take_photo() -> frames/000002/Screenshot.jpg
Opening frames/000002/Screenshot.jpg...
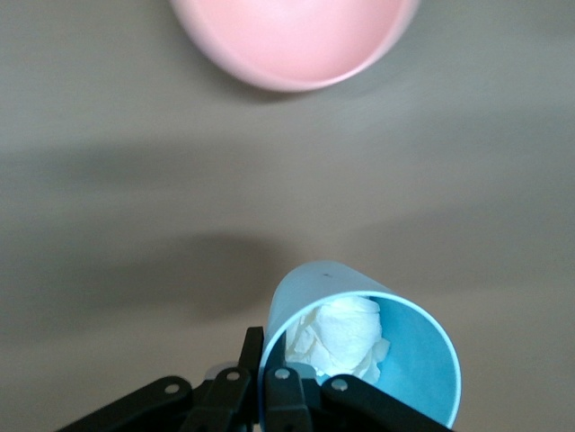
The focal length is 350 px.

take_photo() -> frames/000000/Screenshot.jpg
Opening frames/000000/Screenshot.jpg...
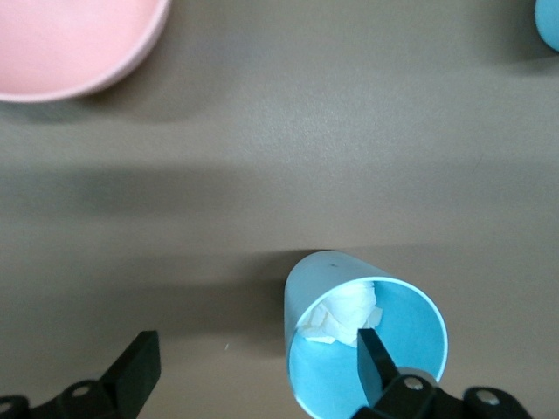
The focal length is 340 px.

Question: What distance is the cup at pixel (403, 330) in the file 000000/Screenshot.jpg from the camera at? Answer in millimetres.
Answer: 187 mm

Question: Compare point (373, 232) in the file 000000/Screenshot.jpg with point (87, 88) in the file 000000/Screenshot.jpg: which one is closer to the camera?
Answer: point (87, 88) in the file 000000/Screenshot.jpg

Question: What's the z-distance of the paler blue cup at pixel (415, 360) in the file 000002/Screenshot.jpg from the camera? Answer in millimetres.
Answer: 172 mm

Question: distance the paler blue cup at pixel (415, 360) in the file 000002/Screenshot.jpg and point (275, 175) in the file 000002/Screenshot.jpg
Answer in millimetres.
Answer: 156 mm

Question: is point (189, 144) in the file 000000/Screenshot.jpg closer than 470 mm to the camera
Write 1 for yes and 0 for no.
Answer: 1

